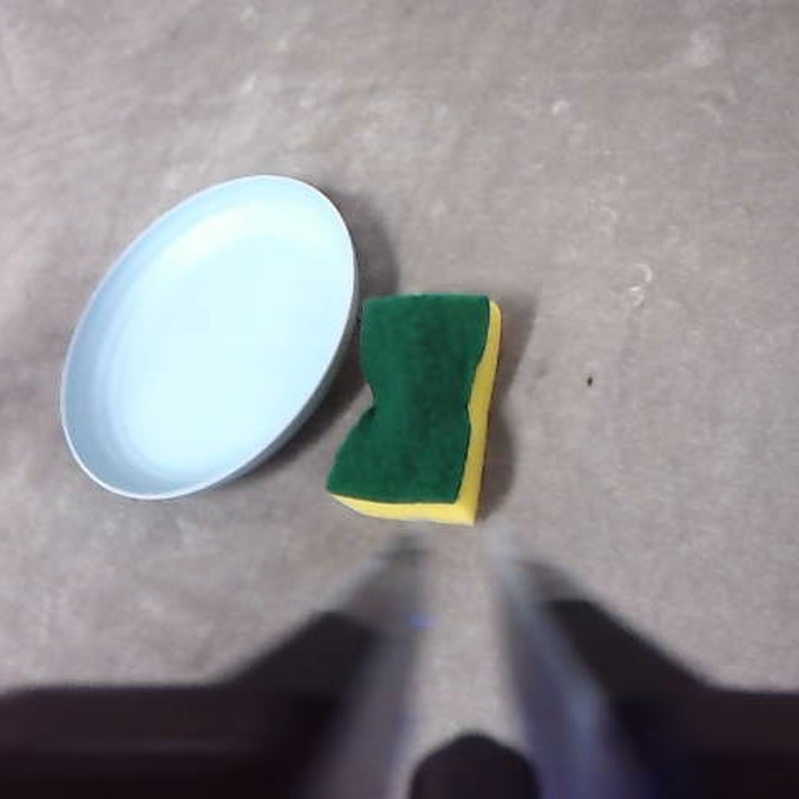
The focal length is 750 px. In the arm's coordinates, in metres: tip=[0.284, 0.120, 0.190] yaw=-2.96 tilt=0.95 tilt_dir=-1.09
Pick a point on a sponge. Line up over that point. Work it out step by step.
Sponge: pixel (416, 401)
Going straight down, the gripper lands at: (638, 693)
Offset right in the picture ≈ -0.057 m
Offset up in the picture ≈ 0.091 m
Picture right, in the arm's axes = (cos(yaw), sin(yaw)) = (cos(-2.96), sin(-2.96)) = (-0.984, -0.181)
Picture up, in the arm's axes = (-sin(yaw), cos(yaw)) = (0.181, -0.984)
Move = offset right × picture right + offset up × picture up = -0.057 × (-0.984, -0.181) + 0.091 × (0.181, -0.984) = (0.073, -0.079) m
New position = tip + move = (0.284, 0.120) + (0.073, -0.079) = (0.357, 0.041) m
Length of the move = √(0.073² + (-0.079)²) = 0.108 m
Already lined up (within 0.02 m)? 0.108 ≥ 0.02, so no
